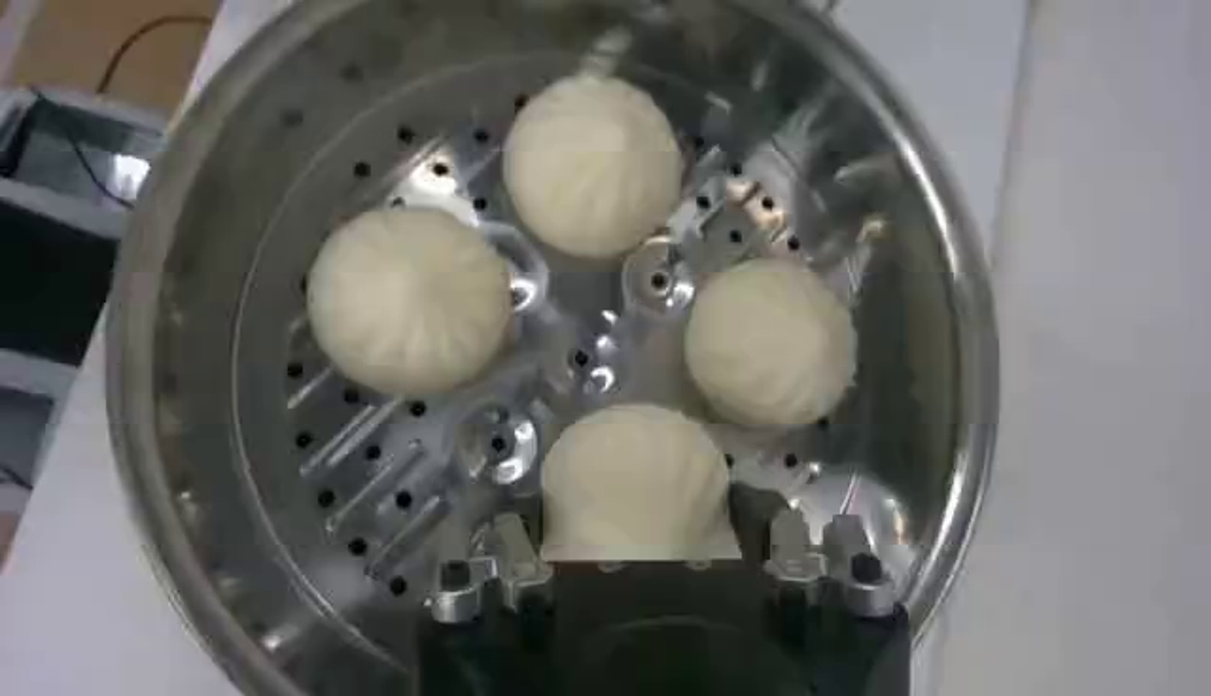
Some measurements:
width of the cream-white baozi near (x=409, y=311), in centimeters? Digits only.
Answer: 7.2
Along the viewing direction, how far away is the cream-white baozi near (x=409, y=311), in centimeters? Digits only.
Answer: 21.1
